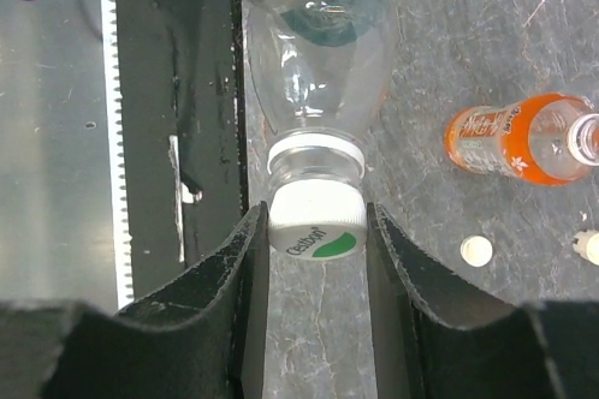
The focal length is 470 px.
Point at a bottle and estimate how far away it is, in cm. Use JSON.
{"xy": [546, 140], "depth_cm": 29.7}
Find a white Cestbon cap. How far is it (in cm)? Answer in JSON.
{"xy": [594, 245], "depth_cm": 46.8}
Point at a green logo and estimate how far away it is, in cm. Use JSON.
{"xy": [337, 248], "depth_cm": 14.5}
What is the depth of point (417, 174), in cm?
48.2
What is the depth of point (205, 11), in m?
0.465
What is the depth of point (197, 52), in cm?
46.6
